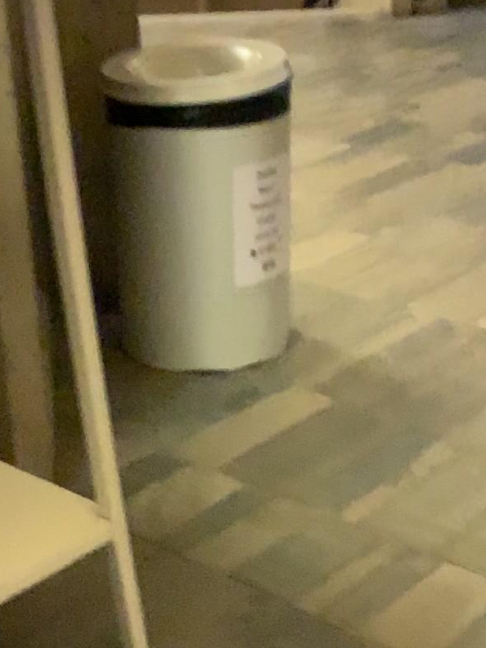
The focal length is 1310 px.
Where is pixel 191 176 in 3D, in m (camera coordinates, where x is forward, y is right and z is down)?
(3.06, -0.12, -0.34)

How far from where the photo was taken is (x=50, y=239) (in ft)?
7.26

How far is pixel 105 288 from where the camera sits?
3.57 meters

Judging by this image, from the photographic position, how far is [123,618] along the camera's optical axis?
2153mm

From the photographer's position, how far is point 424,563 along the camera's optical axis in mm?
2405

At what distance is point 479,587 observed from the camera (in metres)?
2.32

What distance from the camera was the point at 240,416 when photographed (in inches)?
119

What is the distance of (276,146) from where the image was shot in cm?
319

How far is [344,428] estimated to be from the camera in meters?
2.94

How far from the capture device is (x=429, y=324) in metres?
3.50
